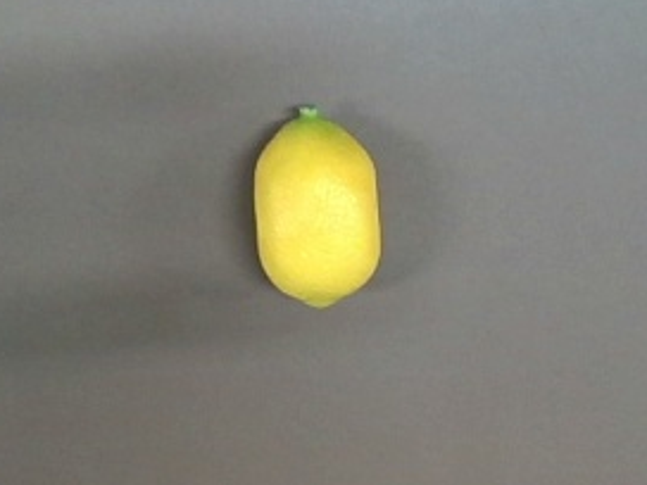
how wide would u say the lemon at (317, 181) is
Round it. around 2 in
